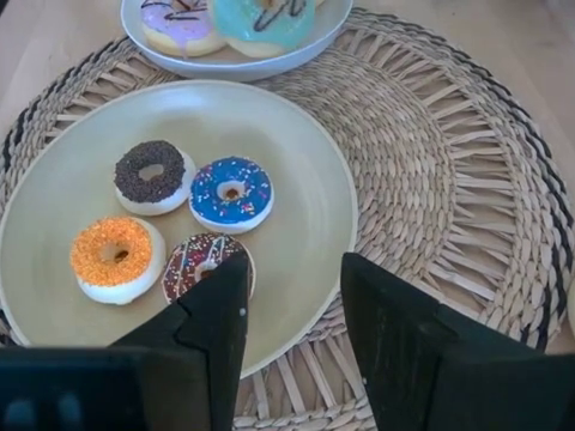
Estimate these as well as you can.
Input: how far left or right do the fingers have to go to be in line with the blue-iced donut seen at column 232, row 195
Use cm.
Output: left: 2.6
Input: What forward advance puts the fingertips level with the blue-iced donut seen at column 232, row 195, in cm? Number only.
Output: 11.7
